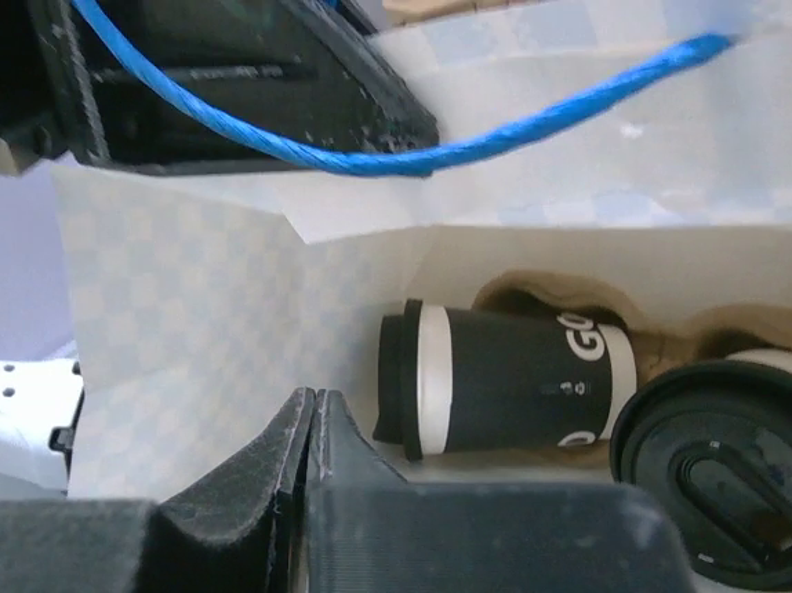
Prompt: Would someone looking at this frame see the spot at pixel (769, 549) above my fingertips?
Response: nope

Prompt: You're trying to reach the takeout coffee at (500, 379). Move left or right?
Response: right

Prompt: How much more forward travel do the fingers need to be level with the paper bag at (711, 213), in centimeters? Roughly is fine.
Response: 2 centimeters

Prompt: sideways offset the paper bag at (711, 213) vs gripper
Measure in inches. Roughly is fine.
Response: right by 3 inches

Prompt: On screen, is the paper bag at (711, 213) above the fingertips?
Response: yep

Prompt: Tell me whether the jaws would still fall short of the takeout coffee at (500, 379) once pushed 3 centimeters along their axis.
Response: yep

